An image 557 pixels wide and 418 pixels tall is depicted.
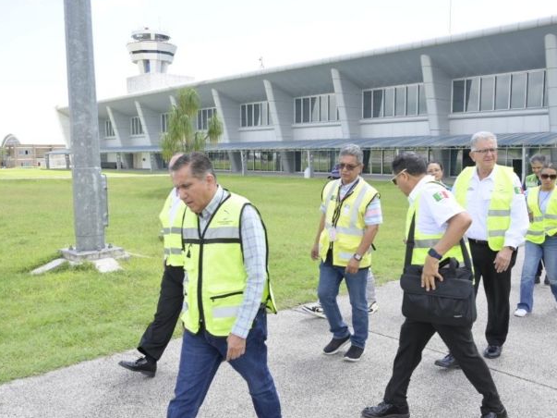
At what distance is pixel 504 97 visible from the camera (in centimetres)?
3324

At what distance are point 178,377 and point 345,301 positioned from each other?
12.5 ft

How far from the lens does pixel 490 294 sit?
4.49 meters

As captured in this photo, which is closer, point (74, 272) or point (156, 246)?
point (74, 272)

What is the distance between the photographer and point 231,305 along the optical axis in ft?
9.03

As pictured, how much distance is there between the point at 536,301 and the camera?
640 cm

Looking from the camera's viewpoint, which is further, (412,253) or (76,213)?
(76,213)

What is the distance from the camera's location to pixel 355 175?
14.7 feet

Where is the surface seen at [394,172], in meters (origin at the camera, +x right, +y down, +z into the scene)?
(0.81, -0.25, 3.52)

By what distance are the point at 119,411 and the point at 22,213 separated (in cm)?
1570

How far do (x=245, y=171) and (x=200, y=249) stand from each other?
4631cm

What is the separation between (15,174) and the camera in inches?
2029

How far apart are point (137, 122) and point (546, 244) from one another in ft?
218

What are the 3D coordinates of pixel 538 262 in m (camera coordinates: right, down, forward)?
(3.03, 0.62, 5.88)

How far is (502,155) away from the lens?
33250 mm

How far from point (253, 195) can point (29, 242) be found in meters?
15.4

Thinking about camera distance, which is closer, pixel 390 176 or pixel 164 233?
pixel 164 233

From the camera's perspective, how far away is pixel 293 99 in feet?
153

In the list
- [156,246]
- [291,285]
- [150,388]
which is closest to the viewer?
[150,388]

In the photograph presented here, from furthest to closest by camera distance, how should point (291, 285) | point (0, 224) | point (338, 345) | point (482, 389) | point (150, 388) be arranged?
point (0, 224), point (291, 285), point (338, 345), point (150, 388), point (482, 389)

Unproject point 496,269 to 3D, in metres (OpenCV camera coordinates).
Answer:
(1.86, 0.52, 4.31)

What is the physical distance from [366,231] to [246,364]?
6.42 feet

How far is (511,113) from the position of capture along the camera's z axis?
107 ft
